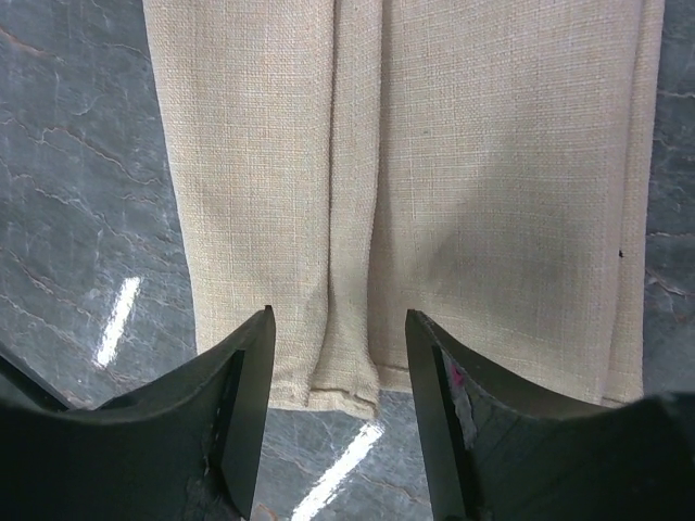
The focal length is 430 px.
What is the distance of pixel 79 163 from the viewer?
20.6 cm

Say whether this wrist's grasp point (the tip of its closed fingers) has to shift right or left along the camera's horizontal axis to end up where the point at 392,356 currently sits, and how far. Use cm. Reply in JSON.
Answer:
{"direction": "right", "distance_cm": 2.2}

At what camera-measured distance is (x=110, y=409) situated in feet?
0.225

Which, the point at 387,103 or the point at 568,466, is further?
the point at 387,103

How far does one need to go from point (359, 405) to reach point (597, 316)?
99 mm

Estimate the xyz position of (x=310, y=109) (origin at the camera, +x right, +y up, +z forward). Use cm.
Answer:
(-1.3, 5.5, 15.3)

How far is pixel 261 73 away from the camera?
0.489ft

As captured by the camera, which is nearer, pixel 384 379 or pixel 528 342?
pixel 528 342

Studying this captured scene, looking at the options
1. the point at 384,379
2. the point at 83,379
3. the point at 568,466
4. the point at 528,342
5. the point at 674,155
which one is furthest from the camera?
the point at 83,379

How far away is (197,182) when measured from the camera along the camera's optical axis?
160 millimetres

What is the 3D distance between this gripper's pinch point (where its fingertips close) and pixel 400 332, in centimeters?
3.5

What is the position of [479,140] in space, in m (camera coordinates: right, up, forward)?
(0.045, 0.041, 0.142)

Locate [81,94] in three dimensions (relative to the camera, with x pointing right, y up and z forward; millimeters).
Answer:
(-122, 77, 195)

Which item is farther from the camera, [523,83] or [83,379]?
[83,379]

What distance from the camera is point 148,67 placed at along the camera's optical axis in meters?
0.179

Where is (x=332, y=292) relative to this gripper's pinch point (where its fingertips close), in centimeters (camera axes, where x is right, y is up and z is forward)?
(-0.3, 0.8, 2.4)

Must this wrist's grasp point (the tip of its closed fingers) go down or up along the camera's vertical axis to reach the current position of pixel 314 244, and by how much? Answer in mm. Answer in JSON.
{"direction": "up", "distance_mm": 27}

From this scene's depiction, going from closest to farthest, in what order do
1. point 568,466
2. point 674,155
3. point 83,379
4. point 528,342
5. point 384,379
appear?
point 568,466 < point 674,155 < point 528,342 < point 384,379 < point 83,379

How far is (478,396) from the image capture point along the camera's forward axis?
76 mm

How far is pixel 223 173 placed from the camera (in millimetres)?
159

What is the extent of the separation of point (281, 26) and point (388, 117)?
0.048 meters

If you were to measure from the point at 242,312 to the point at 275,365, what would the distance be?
0.027 metres

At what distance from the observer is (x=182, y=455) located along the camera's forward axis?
65mm

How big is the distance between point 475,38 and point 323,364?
13.6cm

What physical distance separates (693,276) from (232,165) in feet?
0.527

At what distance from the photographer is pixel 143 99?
18.4 cm

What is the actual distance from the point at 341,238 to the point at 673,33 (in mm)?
119
